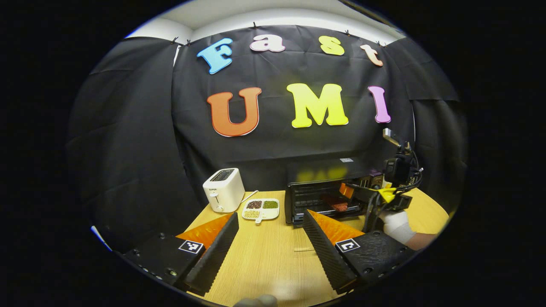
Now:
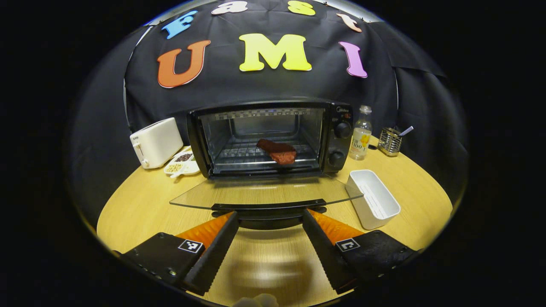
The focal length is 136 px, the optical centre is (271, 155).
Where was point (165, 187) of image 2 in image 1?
[249, 230]
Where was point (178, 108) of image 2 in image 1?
[237, 158]
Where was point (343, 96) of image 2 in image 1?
[372, 144]
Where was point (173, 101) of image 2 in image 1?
[232, 150]
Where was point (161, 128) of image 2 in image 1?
[233, 179]
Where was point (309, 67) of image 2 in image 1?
[346, 121]
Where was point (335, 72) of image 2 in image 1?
[366, 122]
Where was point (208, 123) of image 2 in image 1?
[297, 190]
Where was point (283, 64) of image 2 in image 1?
[326, 119]
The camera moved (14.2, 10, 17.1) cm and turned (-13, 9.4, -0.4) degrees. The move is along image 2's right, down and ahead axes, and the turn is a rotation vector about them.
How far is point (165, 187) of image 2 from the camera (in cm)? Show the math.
Same point in image 1: (249, 230)
Lens distortion: too large to triangulate
Depth ≈ 28.4 cm
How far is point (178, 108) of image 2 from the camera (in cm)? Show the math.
Same point in image 1: (237, 158)
Lens distortion: too large to triangulate
Depth ≈ 49.7 cm
